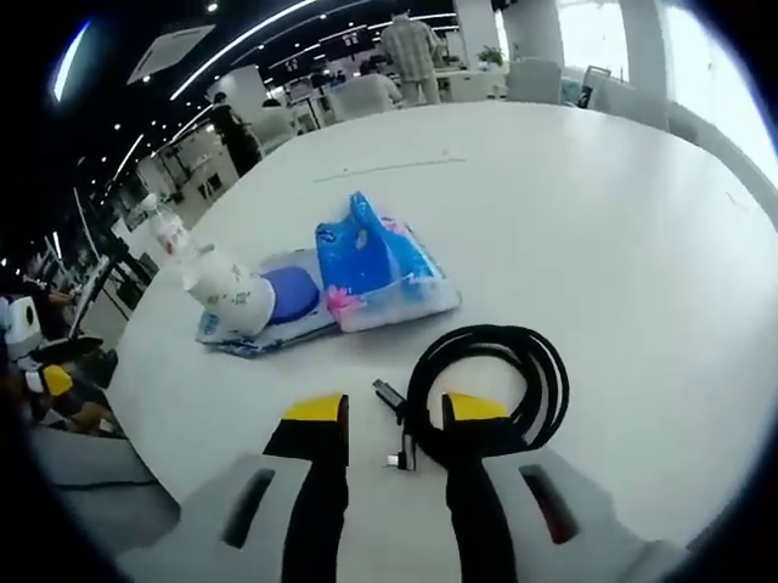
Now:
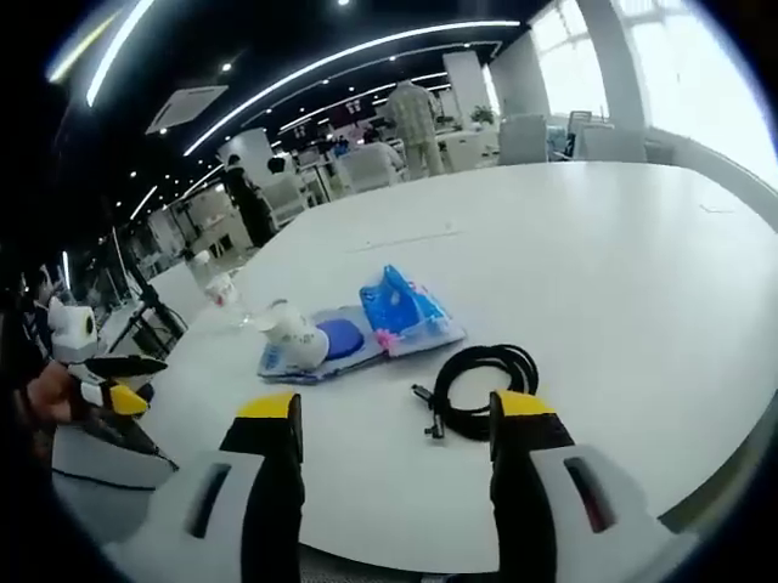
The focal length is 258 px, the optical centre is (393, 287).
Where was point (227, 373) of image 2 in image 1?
[175, 336]
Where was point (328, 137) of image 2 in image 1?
[325, 72]
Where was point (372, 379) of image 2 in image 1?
[324, 359]
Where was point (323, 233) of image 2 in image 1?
[300, 162]
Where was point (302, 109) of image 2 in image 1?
[297, 45]
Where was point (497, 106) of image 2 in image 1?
[508, 51]
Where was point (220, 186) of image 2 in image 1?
[210, 126]
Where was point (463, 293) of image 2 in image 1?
[462, 238]
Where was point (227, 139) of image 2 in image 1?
[217, 78]
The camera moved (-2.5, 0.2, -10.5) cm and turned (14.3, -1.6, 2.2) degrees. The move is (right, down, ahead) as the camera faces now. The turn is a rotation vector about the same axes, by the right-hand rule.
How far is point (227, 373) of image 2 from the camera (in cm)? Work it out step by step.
In image 1: (175, 336)
Lens distortion: too large to triangulate
Depth ≈ 36.1 cm
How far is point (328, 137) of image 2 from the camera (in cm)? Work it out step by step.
In image 1: (325, 72)
Lens distortion: too large to triangulate
Depth ≈ 296.9 cm
